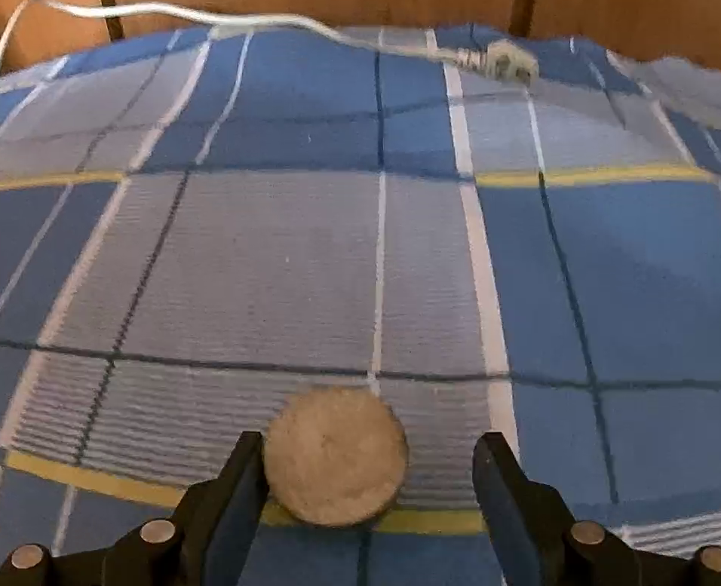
Measure the straight-line distance from point column 204, row 418 to point column 391, row 575. Measure in millimeters. Format: JSON
Answer: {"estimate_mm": 75}
Point column 122, row 339 or point column 256, row 257, which one's closer? Format: JSON
Answer: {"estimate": "point column 122, row 339"}
Length of the straight line joining point column 122, row 339 and point column 355, row 144 in millimeters? Format: JSON
Answer: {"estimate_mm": 148}
In this photo, does point column 391, row 575 lie less than 71 mm from the point the shot was taken from? Format: JSON
Answer: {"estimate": false}
Straight-line distance, point column 256, row 257 to point column 614, row 194 in millimeters? Format: JSON
Answer: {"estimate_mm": 165}
